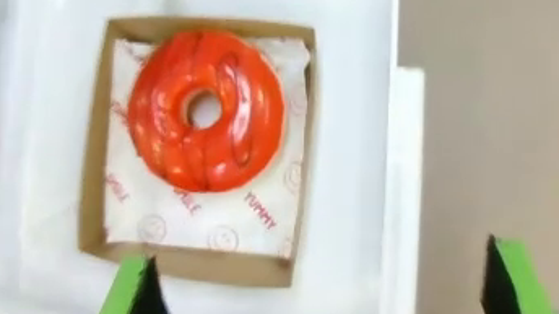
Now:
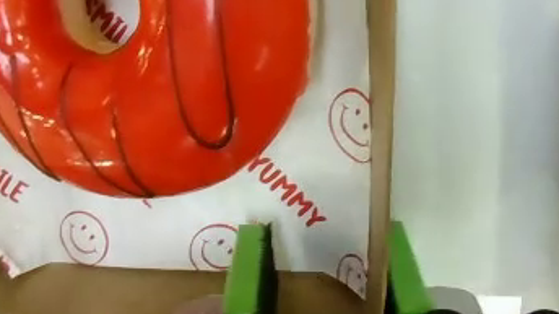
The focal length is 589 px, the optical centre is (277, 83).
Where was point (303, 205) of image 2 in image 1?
[266, 218]
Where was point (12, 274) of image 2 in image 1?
[108, 240]
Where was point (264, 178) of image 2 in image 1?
[251, 204]
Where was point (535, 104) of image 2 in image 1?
[370, 177]
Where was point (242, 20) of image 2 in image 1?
[258, 120]
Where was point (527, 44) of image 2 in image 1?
[368, 152]
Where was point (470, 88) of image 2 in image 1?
[343, 169]
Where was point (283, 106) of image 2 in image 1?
[267, 157]
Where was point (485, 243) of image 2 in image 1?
[347, 240]
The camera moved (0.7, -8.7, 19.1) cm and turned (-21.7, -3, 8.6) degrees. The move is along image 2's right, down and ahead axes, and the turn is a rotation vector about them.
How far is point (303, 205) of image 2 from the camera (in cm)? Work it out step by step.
In image 1: (266, 218)
Lens distortion: small
Corrected for the turn = (266, 218) rotated by (21.7, 3, -8.6) degrees = (300, -9)
Parallax in y = -9 − 205 = -214 px
Pixels from centre = -9 − 83 = -92 px
Depth = (focal length × move down − pixels from centre × move ahead) / parallax = (589 × (-8.7) − (-92) × 19.1) / (-214) = (-5124.3 − (-1757.2)) / (-214) = -3367.1 / (-214) = 15.7 cm
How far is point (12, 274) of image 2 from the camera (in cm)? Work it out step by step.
In image 1: (108, 240)
Lens distortion: too large to triangulate
Depth ≈ 17.2 cm
